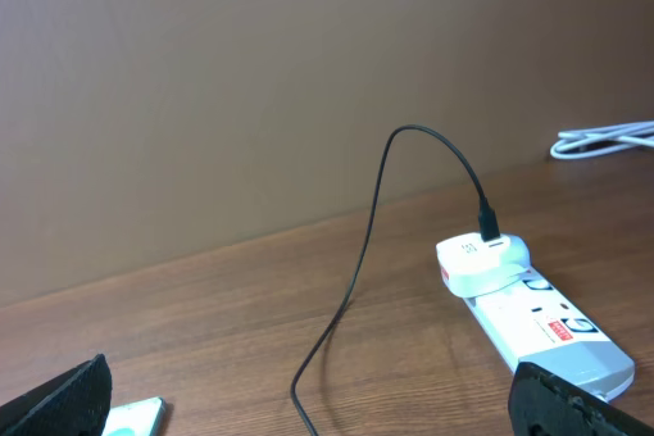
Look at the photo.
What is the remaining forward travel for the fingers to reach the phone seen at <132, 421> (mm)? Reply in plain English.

The approach-axis offset between the TCP and the phone seen at <132, 421> is 183mm.

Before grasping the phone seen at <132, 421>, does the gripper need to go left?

Yes.

